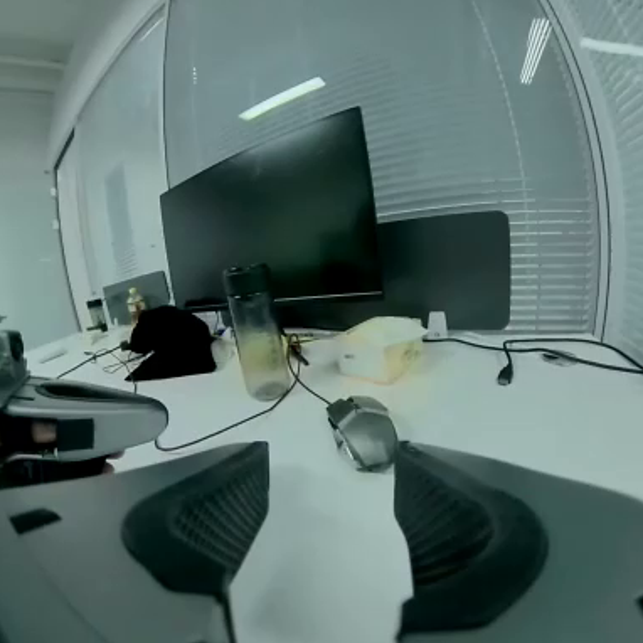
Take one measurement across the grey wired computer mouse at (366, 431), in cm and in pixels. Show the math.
True size ≈ 5.7 cm
Opposite edges: (337, 442), (393, 423)
Size in the image = sqrt((393 - 337)^2 + (442 - 423)^2) = 59 px
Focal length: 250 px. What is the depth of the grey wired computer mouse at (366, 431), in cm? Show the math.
Distance = focal length * true size / size in the image = 250 * 5.7 / 59 = 24.2 cm
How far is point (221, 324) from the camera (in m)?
0.784
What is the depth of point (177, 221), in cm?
62.7
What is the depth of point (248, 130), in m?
0.633
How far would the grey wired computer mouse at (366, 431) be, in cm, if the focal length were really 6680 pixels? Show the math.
Distance = focal length * true size / size in the image = 6680 * 5.7 / 59 = 645.4 cm
